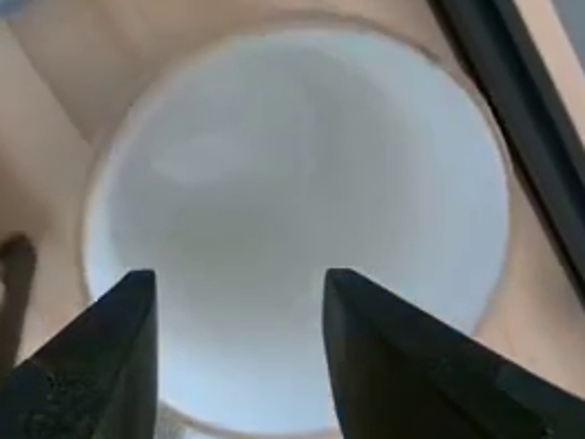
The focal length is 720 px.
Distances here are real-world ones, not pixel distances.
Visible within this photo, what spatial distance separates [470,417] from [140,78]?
20.7 centimetres

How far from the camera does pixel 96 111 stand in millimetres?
250

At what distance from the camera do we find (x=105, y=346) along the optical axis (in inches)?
3.01

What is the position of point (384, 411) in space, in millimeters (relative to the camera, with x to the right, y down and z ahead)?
(10, 22, 86)

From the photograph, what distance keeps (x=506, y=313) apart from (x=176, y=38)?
186 mm

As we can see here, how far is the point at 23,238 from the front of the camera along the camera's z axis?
9.91 inches

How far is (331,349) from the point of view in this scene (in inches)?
4.11

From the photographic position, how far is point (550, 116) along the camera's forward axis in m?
0.287

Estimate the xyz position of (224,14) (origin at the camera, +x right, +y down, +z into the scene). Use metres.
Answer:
(-0.024, -0.073, 0.253)

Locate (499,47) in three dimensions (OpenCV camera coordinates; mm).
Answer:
(75, -63, 274)

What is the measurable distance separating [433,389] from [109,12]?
0.205 metres

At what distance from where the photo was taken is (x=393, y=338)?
8.4cm

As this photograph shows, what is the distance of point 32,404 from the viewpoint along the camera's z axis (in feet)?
0.207

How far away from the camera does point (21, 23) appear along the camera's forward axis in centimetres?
23.4

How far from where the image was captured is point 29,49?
0.237 m
